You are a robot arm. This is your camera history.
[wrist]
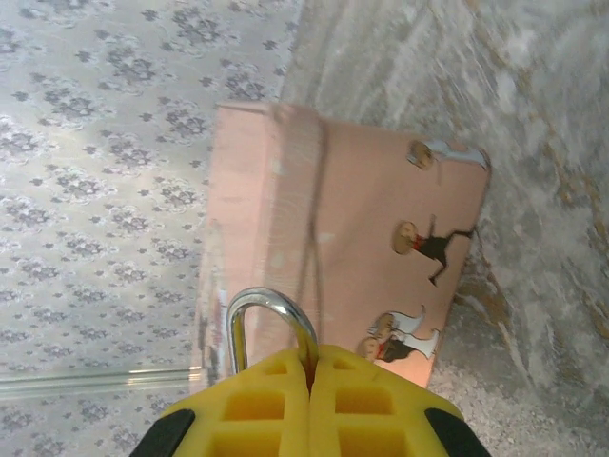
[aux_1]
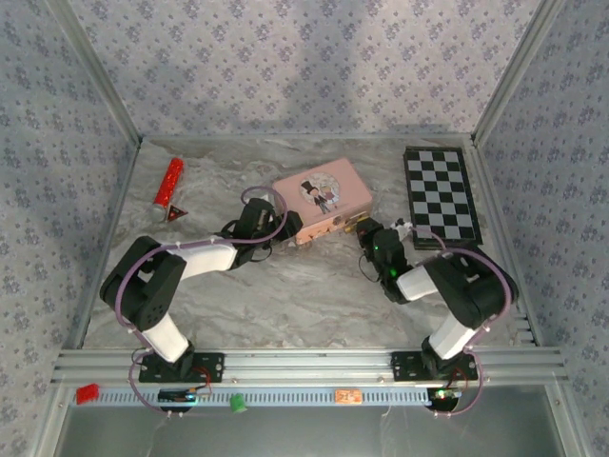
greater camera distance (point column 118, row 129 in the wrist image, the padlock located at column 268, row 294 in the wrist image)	point column 118, row 129 in the wrist image
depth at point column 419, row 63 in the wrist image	0.19 m
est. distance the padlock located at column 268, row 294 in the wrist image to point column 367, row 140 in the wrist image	0.06 m
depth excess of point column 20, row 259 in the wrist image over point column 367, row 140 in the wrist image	0.43 m
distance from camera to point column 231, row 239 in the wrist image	0.17 m
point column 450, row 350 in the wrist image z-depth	0.15 m
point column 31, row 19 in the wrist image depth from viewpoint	0.37 m
